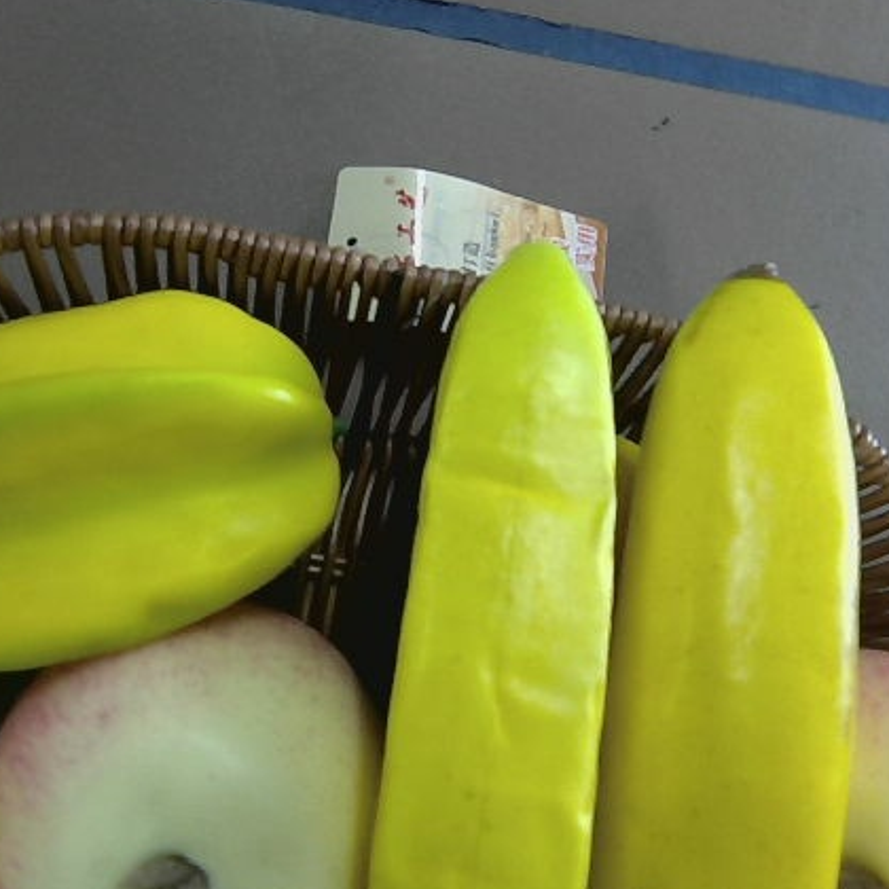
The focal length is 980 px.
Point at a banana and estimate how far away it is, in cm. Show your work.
Position in the image: (481, 851)
Opposite edges: (409, 585), (611, 605)
Apparent size = √((611 - 409)² + (605 - 585)²) = 203 px
True size ≈ 3.1 cm
Depth = focal length × true size / apparent size = 980 × 3.1 / 203 = 15.0 cm
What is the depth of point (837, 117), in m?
0.270
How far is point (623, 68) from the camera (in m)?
0.262
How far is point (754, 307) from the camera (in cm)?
17.2
